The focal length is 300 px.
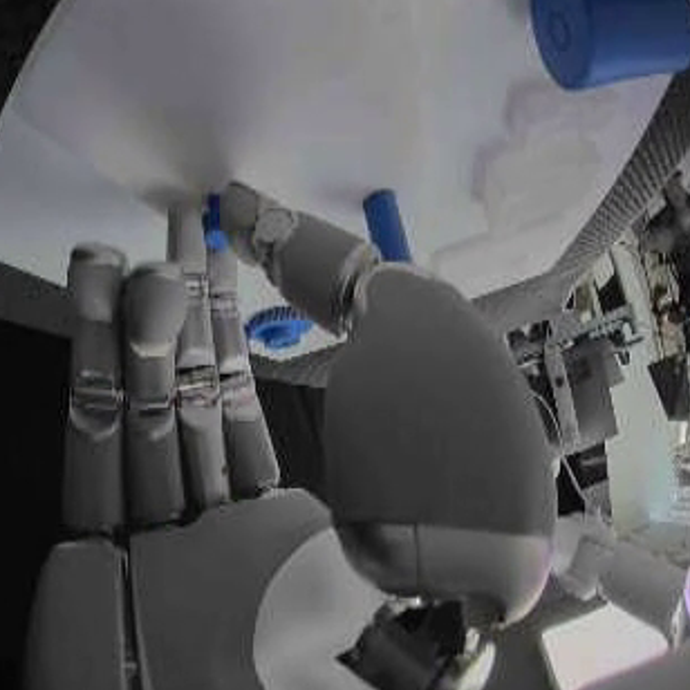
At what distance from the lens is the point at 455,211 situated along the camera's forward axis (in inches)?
7.12

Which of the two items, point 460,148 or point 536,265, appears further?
point 536,265

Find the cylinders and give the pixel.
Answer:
(614, 23)

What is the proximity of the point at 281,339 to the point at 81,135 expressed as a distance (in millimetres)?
215

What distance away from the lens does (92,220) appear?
0.10 metres

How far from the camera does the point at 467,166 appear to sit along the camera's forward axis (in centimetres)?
14.3

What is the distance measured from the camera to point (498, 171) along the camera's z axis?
5.95 inches

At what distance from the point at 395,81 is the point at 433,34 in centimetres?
1.9

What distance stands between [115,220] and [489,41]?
0.17m

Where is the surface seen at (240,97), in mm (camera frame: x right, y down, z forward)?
(-31, -64, 79)

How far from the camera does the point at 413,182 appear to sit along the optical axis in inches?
5.75

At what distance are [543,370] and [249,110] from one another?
149.6 centimetres

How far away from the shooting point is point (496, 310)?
0.48m

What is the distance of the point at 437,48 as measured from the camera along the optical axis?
82 mm

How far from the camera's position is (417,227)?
187mm

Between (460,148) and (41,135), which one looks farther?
(460,148)

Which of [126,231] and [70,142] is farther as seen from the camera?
[126,231]

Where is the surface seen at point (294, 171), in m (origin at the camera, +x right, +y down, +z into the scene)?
(-0.020, -0.059, 0.117)
